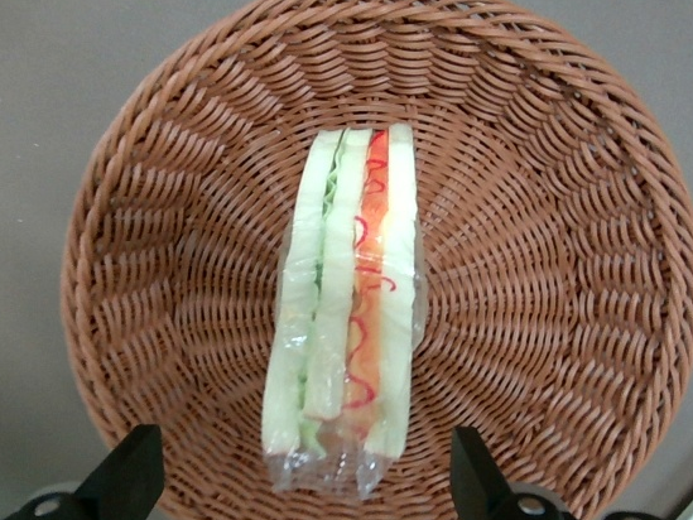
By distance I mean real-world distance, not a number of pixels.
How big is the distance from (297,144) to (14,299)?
0.624ft

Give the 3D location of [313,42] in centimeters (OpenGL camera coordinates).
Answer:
(-1.4, 9.4, -21.4)

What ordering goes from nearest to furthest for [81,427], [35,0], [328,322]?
[328,322]
[35,0]
[81,427]

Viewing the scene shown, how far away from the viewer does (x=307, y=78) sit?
0.23 meters

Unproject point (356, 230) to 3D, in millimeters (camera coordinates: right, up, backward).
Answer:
(4, 11, -192)

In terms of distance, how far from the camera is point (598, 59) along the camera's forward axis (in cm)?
20.1

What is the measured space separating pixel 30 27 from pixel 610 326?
1.105 ft

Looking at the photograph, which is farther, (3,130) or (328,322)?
(3,130)

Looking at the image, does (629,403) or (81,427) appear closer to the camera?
(629,403)

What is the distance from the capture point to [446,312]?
10.38 inches

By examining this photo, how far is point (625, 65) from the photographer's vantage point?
0.841 feet

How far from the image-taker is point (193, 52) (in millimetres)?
205

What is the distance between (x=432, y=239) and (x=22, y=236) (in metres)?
0.23

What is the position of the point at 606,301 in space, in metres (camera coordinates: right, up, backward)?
(0.131, -0.021, -0.245)

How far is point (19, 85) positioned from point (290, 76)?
154 mm

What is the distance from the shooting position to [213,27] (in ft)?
0.67

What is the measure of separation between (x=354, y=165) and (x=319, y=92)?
2.30 inches

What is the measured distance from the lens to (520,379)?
268 millimetres

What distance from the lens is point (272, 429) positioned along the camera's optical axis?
0.512 feet

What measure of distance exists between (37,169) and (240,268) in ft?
0.42

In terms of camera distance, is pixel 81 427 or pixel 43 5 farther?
pixel 81 427

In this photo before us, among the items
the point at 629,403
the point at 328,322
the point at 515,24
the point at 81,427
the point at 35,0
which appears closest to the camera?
the point at 328,322

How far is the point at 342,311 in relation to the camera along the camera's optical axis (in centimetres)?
17.3
